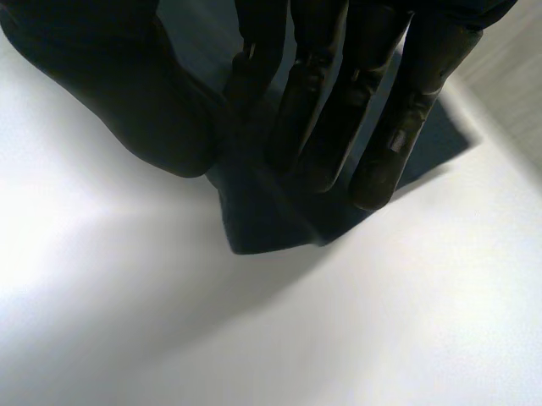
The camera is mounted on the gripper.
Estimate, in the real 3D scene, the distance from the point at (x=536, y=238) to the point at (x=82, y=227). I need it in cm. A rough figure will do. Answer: About 55 cm.
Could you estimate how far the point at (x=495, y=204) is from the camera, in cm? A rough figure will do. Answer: About 45 cm.
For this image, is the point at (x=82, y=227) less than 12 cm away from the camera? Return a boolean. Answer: False
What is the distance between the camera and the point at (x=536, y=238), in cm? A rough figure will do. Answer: About 46 cm.
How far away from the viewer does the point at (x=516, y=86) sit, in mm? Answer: About 559 mm.
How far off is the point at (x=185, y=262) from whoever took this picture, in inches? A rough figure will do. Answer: About 9 in.
